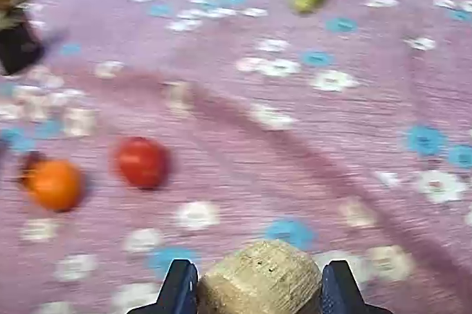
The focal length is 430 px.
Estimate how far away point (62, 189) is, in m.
0.236
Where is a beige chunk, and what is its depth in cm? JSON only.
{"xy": [259, 306], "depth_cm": 10.9}
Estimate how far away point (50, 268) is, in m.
0.215
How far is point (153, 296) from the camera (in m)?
0.195
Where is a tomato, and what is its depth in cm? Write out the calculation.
Position in the image: (140, 158)
Opposite edges: (116, 163), (168, 163)
Size in pixels = 168 − 116 = 52 px
Actual size ≈ 3.0 cm
Depth = focal length × actual size ÷ size in pixels = 430 × 3.0 ÷ 52 = 24.8 cm
